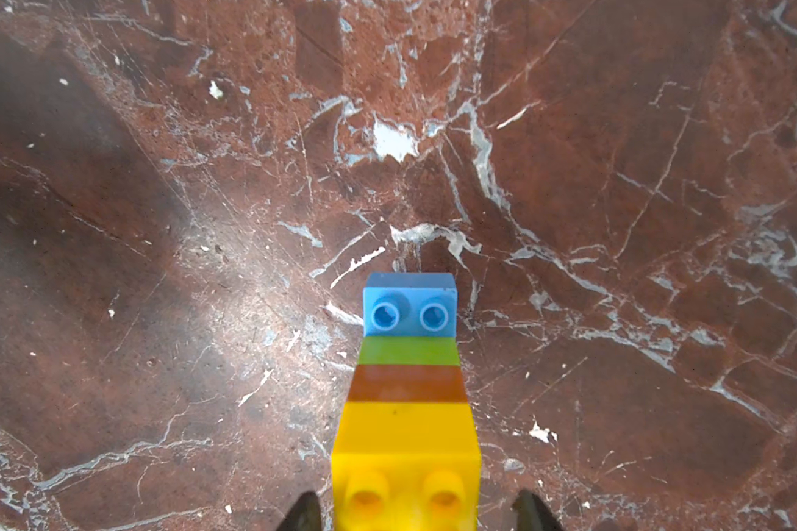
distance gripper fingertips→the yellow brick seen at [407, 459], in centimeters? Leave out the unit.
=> 1.6
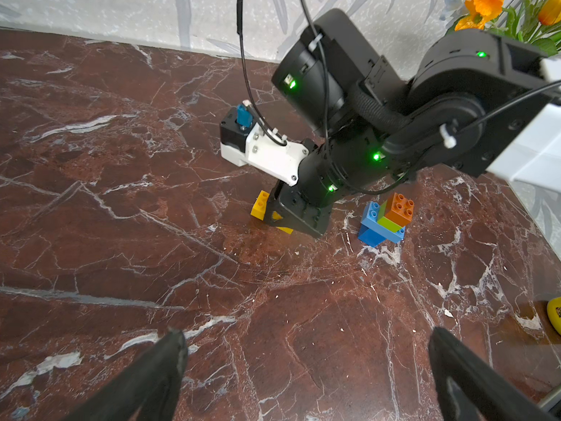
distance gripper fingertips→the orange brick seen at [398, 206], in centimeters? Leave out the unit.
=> 27.3
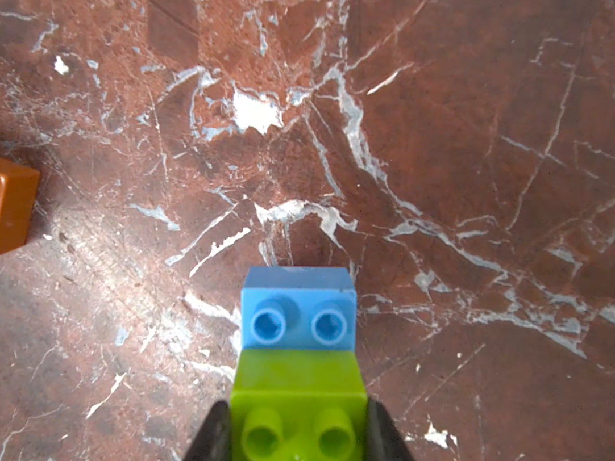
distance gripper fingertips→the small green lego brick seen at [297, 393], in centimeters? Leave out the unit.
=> 1.1
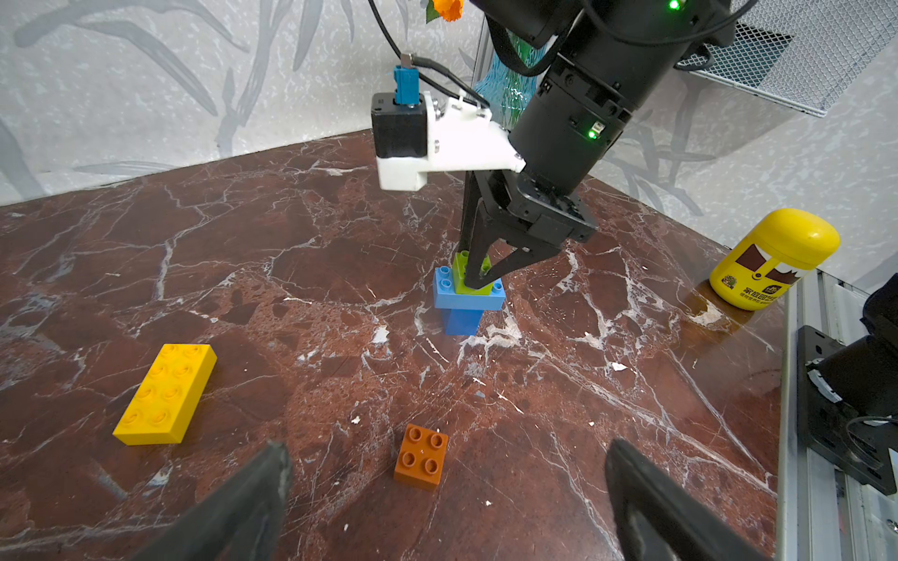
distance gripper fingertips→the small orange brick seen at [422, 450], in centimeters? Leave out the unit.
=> 14.8
